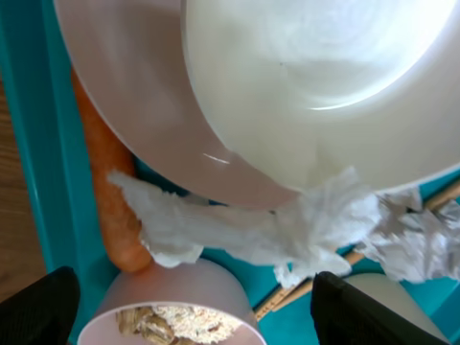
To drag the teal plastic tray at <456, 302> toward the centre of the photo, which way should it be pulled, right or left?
left

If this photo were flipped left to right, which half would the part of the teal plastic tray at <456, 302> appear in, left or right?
left

